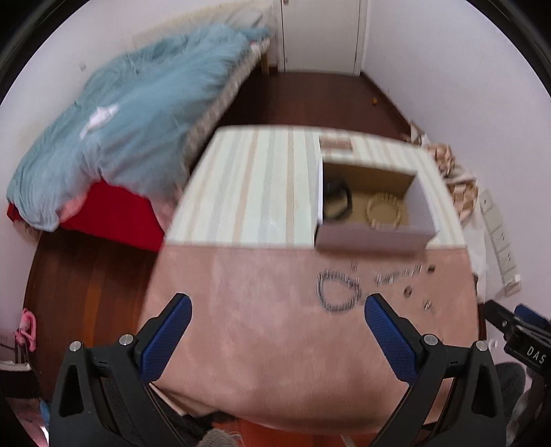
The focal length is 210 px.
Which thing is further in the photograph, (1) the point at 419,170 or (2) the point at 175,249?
(1) the point at 419,170

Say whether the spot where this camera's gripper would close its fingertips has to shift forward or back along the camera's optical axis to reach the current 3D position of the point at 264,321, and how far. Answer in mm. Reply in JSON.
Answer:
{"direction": "forward", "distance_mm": 133}

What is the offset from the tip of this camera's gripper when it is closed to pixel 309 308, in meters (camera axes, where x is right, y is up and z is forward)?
(0.044, -0.066, 0.139)

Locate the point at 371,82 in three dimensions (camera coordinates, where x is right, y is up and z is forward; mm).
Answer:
(961, 1533, 1581)

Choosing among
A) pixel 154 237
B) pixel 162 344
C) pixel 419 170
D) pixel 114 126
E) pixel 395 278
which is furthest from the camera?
pixel 154 237

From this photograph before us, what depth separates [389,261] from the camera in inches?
11.63

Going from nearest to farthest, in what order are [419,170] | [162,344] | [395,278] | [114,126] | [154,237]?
1. [162,344]
2. [395,278]
3. [114,126]
4. [419,170]
5. [154,237]

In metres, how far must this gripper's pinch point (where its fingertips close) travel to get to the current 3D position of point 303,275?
0.169

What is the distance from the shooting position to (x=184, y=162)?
0.477 meters

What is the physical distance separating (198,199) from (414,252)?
15.39 inches

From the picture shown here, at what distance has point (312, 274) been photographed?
0.965ft

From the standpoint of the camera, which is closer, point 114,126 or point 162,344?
point 162,344

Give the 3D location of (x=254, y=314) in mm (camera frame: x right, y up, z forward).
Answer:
(-31, -110, 269)

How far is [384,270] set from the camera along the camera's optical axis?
289mm

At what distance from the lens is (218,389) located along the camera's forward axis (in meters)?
0.216

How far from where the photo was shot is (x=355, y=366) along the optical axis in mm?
224

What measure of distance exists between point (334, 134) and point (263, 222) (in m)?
0.295

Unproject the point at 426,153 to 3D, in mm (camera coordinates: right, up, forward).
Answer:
(393, 210, 426)

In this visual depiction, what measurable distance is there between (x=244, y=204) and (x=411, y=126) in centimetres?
104.3

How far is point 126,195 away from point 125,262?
57.2 centimetres

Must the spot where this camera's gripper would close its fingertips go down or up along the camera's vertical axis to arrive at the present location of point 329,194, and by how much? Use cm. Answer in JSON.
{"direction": "up", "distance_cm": 9.9}

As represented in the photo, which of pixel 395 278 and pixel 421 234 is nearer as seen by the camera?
pixel 421 234

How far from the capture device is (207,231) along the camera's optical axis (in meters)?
0.338

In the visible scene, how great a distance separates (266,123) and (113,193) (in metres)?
1.097

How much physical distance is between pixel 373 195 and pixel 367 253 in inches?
4.68

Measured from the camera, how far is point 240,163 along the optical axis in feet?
1.359

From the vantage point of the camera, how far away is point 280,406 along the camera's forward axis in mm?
202
